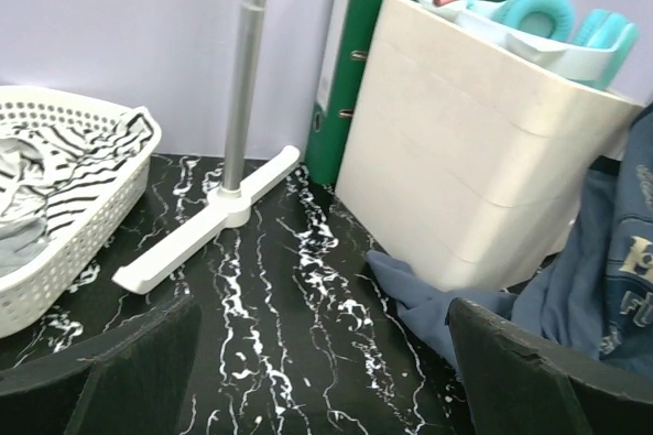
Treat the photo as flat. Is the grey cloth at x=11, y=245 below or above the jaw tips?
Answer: The grey cloth at x=11, y=245 appears above the jaw tips in the photo.
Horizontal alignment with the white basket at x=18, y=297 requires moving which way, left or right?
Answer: left
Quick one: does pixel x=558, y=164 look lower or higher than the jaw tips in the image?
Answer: Pixel x=558, y=164 is higher in the image.
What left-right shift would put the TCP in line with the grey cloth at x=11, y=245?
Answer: That's 31.4 cm left.
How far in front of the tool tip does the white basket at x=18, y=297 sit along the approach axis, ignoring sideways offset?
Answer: 11.7 cm forward.
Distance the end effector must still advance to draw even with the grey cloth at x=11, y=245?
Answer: Close to 19.4 cm.
